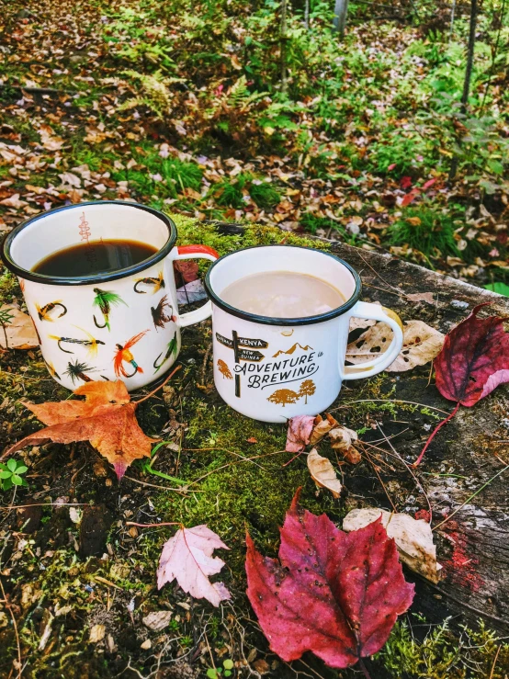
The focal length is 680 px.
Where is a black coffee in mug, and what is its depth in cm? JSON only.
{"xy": [94, 258], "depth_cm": 42.8}
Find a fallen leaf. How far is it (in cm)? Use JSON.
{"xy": [326, 590], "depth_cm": 31.1}
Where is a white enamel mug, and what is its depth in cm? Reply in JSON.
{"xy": [288, 345], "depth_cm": 35.9}
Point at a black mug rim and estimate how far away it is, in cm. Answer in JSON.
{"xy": [283, 320], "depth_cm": 34.7}
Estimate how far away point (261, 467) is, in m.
0.376
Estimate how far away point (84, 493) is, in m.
0.362
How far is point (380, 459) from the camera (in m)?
0.380
